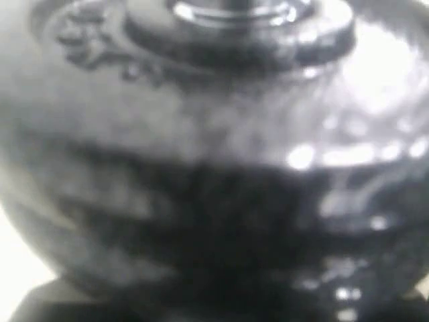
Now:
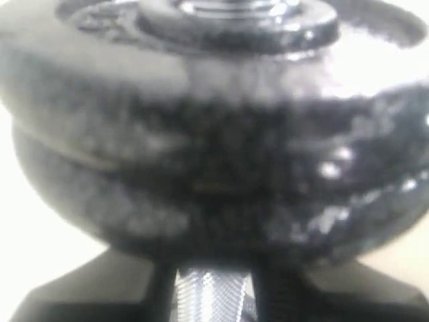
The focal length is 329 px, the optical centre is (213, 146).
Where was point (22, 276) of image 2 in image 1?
[32, 285]
